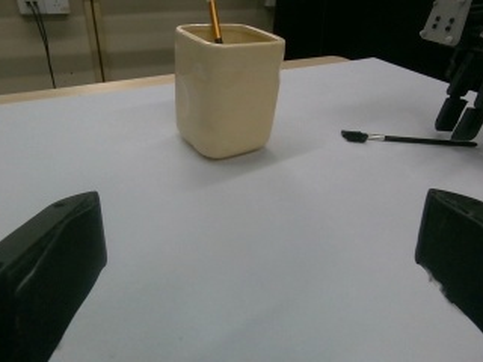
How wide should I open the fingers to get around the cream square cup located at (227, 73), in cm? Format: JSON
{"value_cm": 9.8}
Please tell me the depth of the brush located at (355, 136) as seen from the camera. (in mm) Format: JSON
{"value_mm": 380}
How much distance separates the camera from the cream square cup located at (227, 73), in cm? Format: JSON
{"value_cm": 26.6}
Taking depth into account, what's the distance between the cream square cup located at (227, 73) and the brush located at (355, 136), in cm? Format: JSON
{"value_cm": 19.1}
